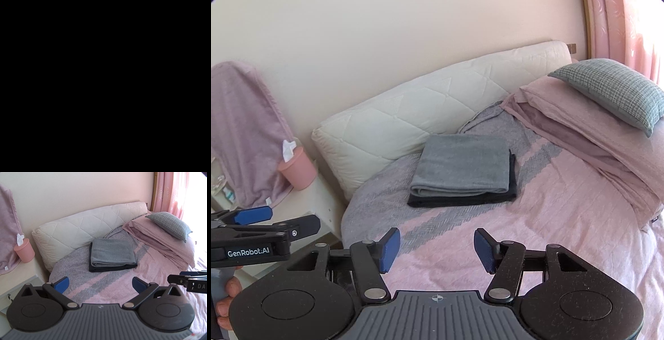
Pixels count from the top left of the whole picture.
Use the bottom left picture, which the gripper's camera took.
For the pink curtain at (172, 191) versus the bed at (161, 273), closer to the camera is the bed.
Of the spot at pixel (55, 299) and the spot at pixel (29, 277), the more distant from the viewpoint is the spot at pixel (29, 277).
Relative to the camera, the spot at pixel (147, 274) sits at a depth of 592 mm.
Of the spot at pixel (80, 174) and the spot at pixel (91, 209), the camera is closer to the spot at pixel (80, 174).
